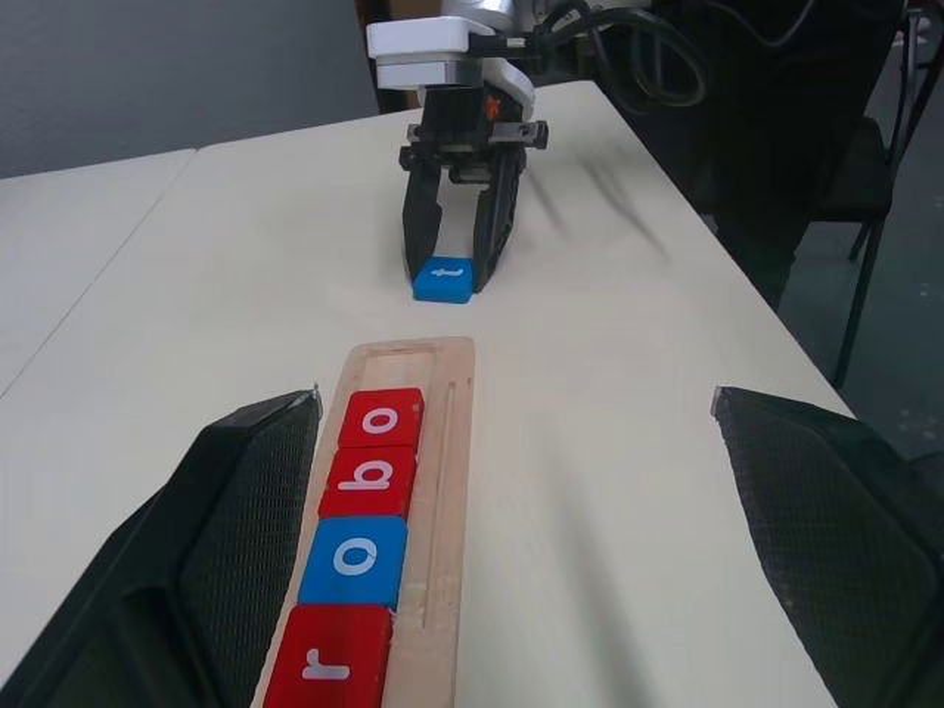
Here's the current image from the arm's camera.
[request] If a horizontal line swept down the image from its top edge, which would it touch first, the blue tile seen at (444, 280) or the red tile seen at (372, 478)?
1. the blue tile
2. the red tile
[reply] 1
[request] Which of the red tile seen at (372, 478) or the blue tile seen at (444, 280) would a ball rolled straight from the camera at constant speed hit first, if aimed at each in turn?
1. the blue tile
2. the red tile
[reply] 2
